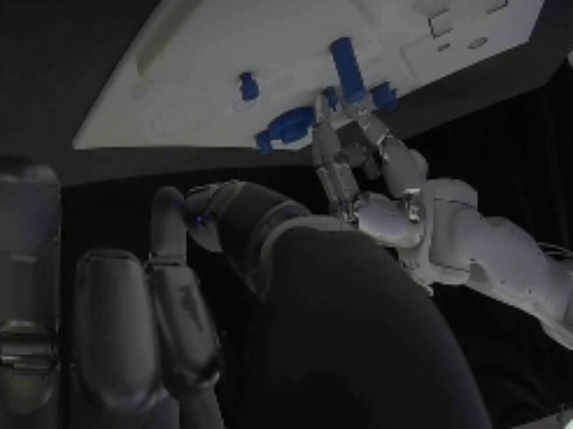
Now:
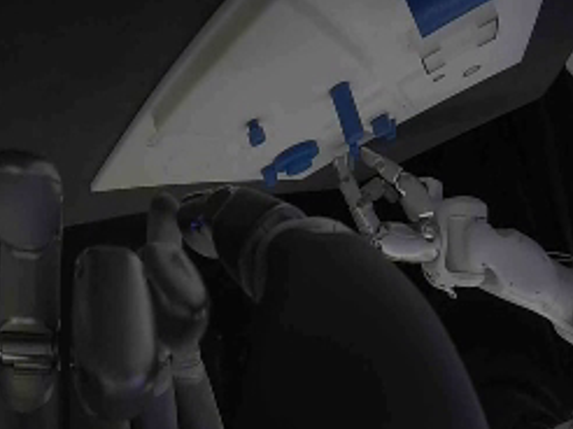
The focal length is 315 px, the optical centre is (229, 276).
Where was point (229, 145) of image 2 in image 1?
[220, 103]
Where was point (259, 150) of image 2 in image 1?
[252, 108]
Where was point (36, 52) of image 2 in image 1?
out of view
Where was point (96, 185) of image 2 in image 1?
[78, 142]
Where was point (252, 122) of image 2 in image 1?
[245, 75]
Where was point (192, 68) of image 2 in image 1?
[179, 6]
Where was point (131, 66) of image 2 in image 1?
[113, 3]
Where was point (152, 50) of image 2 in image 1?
out of view
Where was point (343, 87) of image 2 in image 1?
[344, 43]
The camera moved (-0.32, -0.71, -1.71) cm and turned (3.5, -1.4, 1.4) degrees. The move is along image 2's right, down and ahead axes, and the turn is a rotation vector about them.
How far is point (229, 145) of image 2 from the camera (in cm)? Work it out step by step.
Match in image 1: (220, 103)
Lens distortion: too large to triangulate
Depth ≈ 28.9 cm
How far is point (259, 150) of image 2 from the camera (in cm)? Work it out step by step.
Match in image 1: (252, 108)
Lens distortion: too large to triangulate
Depth ≈ 33.1 cm
